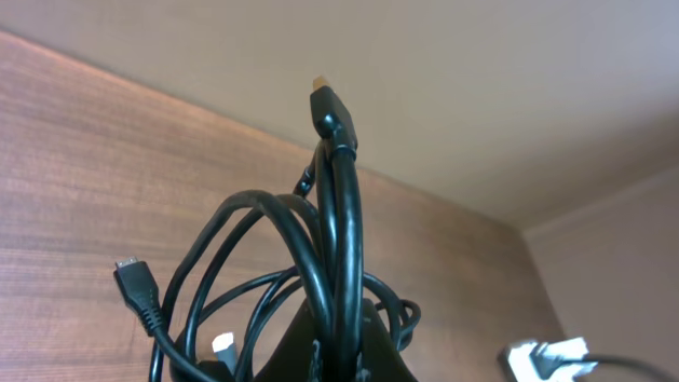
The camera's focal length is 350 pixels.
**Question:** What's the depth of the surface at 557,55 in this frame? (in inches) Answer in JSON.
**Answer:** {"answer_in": 19.8}

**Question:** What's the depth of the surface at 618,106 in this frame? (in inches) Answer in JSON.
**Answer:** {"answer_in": 24.0}

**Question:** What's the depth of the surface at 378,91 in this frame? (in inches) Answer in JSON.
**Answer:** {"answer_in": 20.5}

